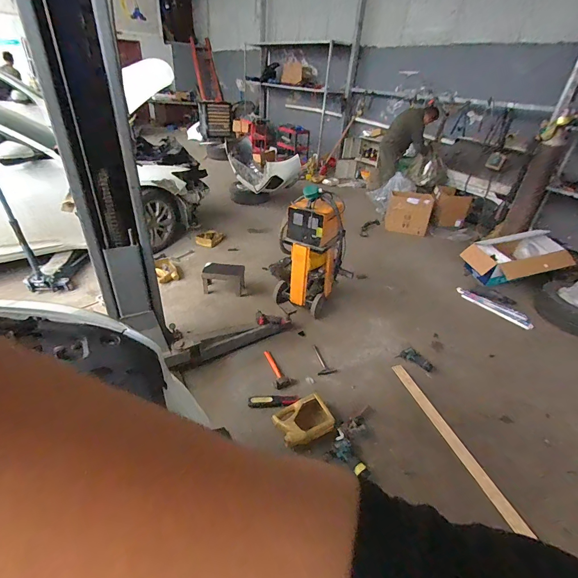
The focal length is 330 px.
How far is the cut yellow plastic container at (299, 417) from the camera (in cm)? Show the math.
Edges: (284, 442), (332, 414)
Physical size ≈ 28.8 cm
Size in the image = sqrt((332 - 284)^2 + (442 - 414)^2) = 56 px
Depth = focal length * physical size / size in the image = 330 * 28.8 / 56 = 169.7 cm
